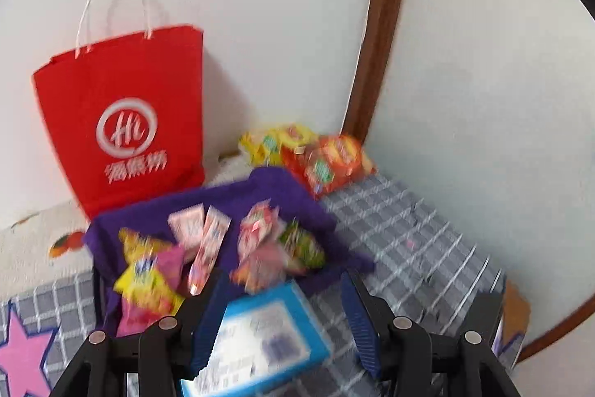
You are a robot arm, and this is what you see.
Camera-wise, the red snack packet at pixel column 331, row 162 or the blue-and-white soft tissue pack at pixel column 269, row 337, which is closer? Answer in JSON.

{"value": "blue-and-white soft tissue pack"}

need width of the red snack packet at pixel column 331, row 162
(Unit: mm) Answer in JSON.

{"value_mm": 99}

